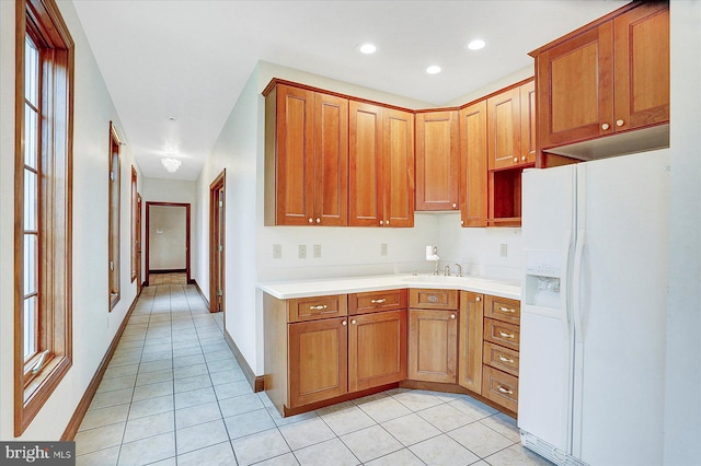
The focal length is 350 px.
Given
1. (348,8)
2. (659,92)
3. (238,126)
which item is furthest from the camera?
(238,126)

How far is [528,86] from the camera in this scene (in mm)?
2672

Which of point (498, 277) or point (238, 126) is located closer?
point (498, 277)

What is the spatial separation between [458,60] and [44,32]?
9.02 feet

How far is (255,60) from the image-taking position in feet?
9.55

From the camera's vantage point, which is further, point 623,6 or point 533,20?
point 533,20

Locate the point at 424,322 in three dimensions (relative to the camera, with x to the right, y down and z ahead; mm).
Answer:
(598, 722, 2842)

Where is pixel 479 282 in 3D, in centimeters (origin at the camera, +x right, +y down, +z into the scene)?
(106, 41, 289)

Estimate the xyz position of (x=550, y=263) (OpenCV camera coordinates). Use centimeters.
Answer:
(113, 17, 199)

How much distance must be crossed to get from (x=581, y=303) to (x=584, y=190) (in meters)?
0.59

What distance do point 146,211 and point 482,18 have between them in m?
8.45

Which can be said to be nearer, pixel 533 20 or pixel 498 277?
pixel 533 20

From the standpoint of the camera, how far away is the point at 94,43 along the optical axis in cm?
266

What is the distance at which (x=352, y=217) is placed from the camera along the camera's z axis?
9.93 feet

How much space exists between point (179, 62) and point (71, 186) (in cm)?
143

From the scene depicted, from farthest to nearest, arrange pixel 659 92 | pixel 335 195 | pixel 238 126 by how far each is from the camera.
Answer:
1. pixel 238 126
2. pixel 335 195
3. pixel 659 92

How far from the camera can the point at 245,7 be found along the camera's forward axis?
2203 mm

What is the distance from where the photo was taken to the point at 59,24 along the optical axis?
74.9 inches

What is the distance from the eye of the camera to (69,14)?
7.06 feet

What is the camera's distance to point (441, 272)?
365 cm

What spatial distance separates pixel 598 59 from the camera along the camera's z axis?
1.97 metres

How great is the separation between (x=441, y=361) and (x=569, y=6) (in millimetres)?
2619

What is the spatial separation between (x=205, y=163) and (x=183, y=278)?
4940 millimetres
